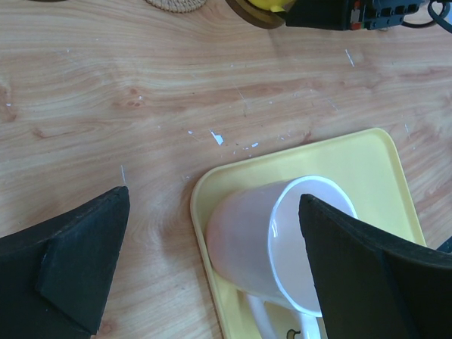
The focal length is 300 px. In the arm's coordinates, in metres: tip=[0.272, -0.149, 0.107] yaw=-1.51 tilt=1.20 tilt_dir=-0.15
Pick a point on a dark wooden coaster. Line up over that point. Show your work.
Dark wooden coaster: pixel (241, 7)
Where the gripper would land: (155, 212)
Error right in the picture ≈ 0.072 m
Error up in the picture ≈ 0.216 m
Picture right, in the arm's axes = (cos(yaw), sin(yaw)) = (cos(-1.51), sin(-1.51)) = (0.061, -0.998)
Picture up, in the arm's axes = (-sin(yaw), cos(yaw)) = (0.998, 0.061)
Move = error right · picture right + error up · picture up = 0.072 · (0.061, -0.998) + 0.216 · (0.998, 0.061) = (0.220, -0.059) m
Target = tip + move = (0.272, -0.149) + (0.220, -0.059) = (0.492, -0.208) m
Length of the move = √(0.220² + (-0.059)²) = 0.228 m
Lined up already (within 0.02 m)? 0.228 ≥ 0.02, so no
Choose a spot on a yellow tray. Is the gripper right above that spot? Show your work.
Yellow tray: pixel (361, 172)
Where the gripper would land: (155, 212)
Error right in the picture ≈ 0.255 m
Error up in the picture ≈ 0.064 m
Picture right, in the arm's axes = (cos(yaw), sin(yaw)) = (cos(-1.51), sin(-1.51)) = (0.061, -0.998)
Picture up, in the arm's axes = (-sin(yaw), cos(yaw)) = (0.998, 0.061)
Move = error right · picture right + error up · picture up = 0.255 · (0.061, -0.998) + 0.064 · (0.998, 0.061) = (0.079, -0.251) m
Target = tip + move = (0.272, -0.149) + (0.079, -0.251) = (0.351, -0.400) m
Length of the move = √(0.079² + (-0.251)²) = 0.263 m
Lined up (within 0.02 m)? 0.263 ≥ 0.02, so no
